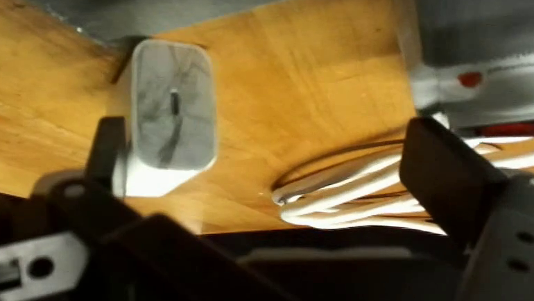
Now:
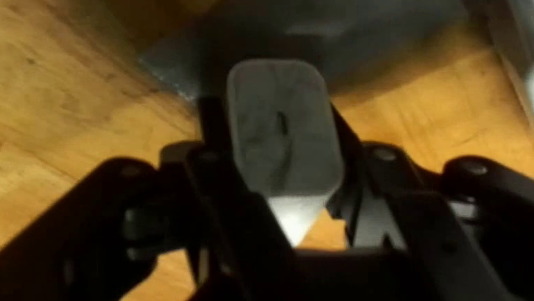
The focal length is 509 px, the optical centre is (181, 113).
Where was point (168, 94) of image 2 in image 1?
[38, 11]
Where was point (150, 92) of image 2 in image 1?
[14, 6]
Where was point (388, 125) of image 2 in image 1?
[277, 59]
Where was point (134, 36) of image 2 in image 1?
out of view
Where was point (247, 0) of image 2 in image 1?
out of view
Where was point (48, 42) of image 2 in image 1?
out of view
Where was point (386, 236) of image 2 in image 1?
on the gripper
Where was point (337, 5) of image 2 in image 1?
out of view
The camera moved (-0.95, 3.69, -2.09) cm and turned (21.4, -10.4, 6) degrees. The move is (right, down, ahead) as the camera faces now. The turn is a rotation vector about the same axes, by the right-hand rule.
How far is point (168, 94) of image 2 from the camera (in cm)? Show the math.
Match in image 1: (38, 11)
Lens distortion: small
With the camera's turn undone = (38, 11) rotated by (-21.4, 10.4, -6) degrees = (135, 214)
Shift in y = 214 - 94 = 120 px
Pixels from centre = 214 - 113 = 101 px
Depth = (focal length * move down - pixels from centre * move ahead) / shift = (509 * 3.69 - 101 * (-2.09)) / 120 = (1878.21 - (-211.09)) / 120 = 2089.3 / 120 = 17.4 cm
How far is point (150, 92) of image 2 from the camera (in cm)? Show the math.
Match in image 1: (14, 6)
Lens distortion: small
With the camera's turn undone = (14, 6) rotated by (-21.4, 10.4, -6) degrees = (113, 212)
Shift in y = 212 - 92 = 120 px
Pixels from centre = 212 - 113 = 99 px
Depth = (focal length * move down - pixels from centre * move ahead) / shift = (509 * 3.69 - 99 * (-2.09)) / 120 = (1878.21 - (-206.91)) / 120 = 2085.12 / 120 = 17.4 cm
